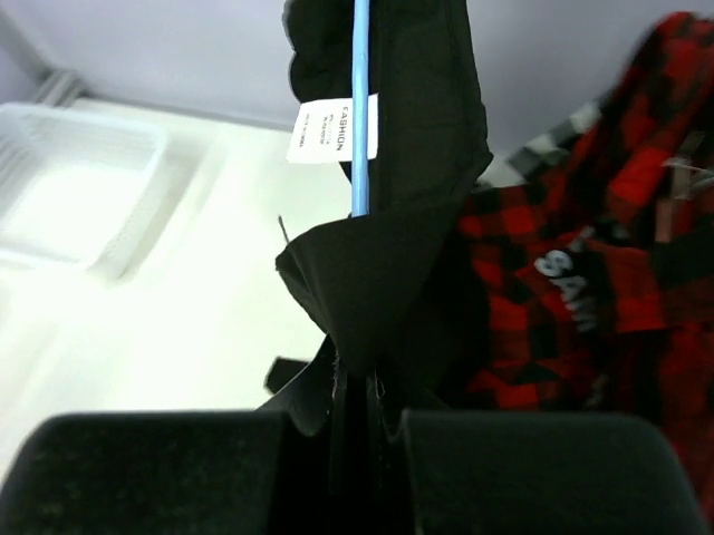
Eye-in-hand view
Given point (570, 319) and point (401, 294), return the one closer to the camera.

Point (401, 294).

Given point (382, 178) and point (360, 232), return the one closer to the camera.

Point (360, 232).

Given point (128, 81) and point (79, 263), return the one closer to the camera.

Point (79, 263).

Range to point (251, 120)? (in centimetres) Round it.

80 centimetres.

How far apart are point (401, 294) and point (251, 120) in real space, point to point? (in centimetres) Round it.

78 centimetres.

